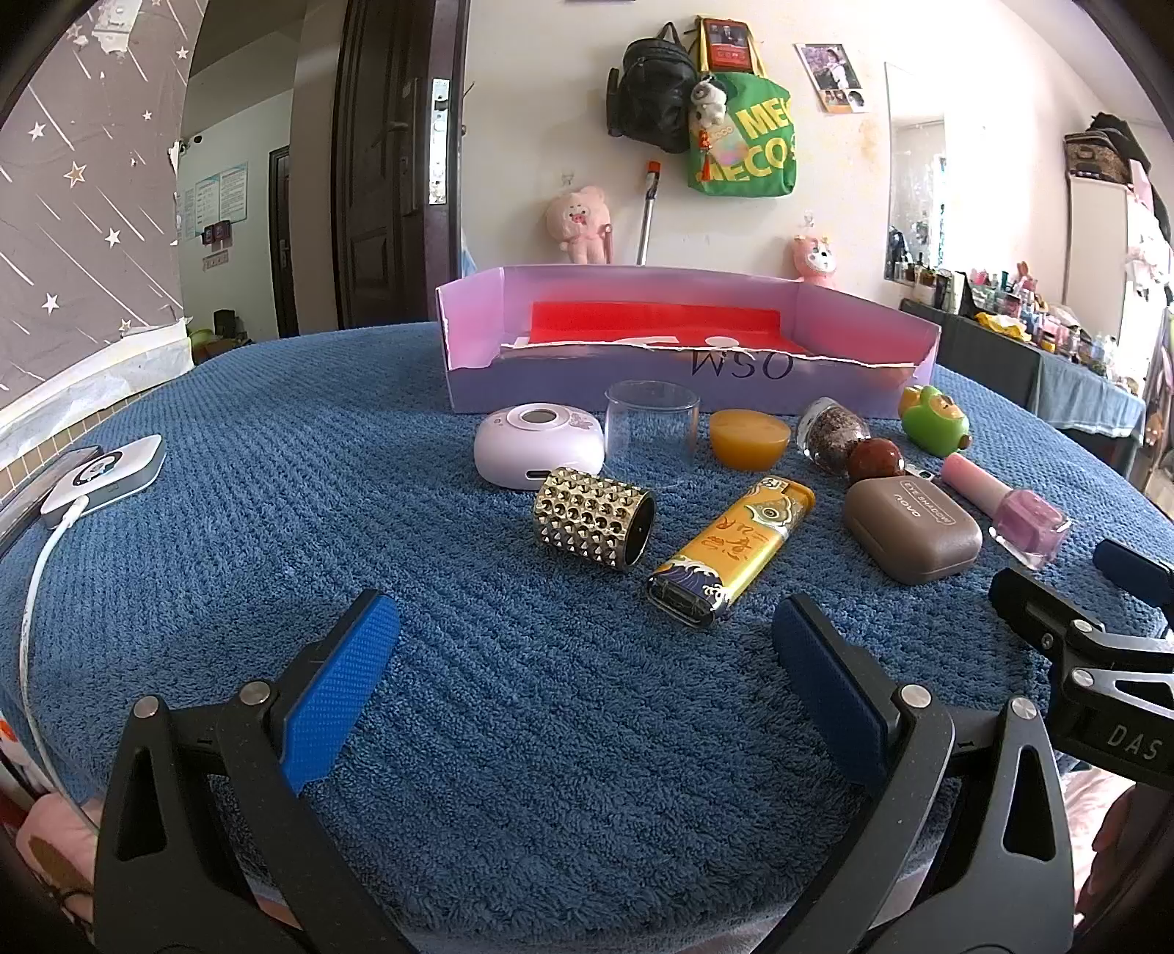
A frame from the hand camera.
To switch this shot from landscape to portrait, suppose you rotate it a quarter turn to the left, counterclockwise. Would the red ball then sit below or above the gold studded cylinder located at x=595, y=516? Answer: above
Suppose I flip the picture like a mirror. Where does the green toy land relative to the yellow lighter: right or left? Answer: left
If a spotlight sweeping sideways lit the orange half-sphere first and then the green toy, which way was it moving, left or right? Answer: right
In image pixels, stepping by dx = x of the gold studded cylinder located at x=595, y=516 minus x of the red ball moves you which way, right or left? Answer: left
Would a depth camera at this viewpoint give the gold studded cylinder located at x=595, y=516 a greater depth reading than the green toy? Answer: no
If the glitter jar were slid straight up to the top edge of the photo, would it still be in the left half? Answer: no
